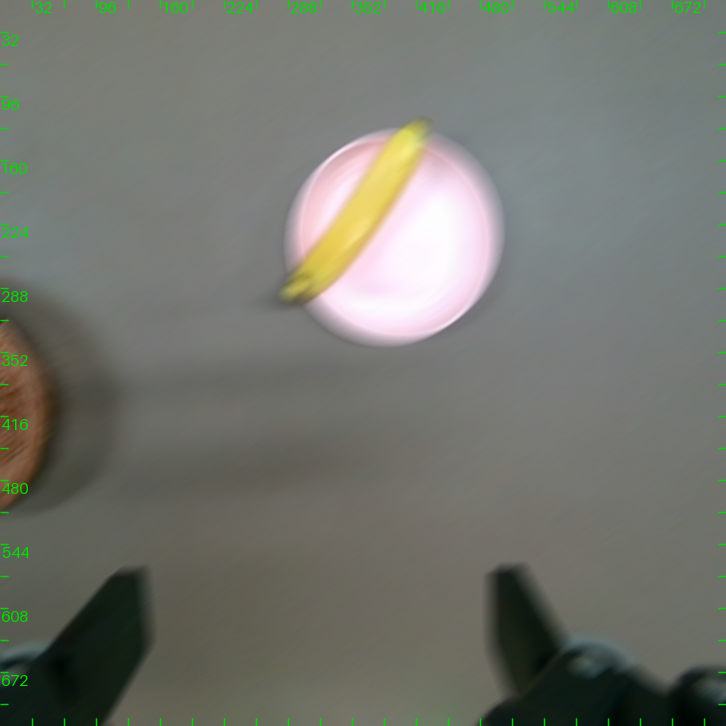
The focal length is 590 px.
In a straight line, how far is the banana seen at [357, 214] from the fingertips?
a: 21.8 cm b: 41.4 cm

b

